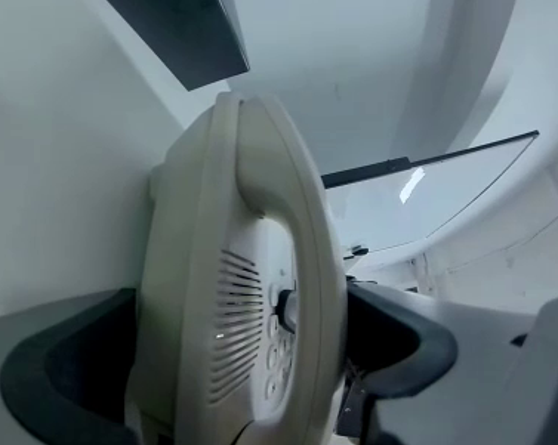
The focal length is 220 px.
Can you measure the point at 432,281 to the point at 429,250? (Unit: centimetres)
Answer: 56.2
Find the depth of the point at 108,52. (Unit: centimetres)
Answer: 8.6
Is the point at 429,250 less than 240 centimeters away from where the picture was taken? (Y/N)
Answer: N
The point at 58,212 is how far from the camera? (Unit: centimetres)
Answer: 6.3
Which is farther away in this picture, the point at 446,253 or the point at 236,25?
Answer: point at 446,253
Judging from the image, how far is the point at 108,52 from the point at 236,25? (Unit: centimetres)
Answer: 11.4
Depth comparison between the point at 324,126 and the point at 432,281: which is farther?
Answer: point at 432,281
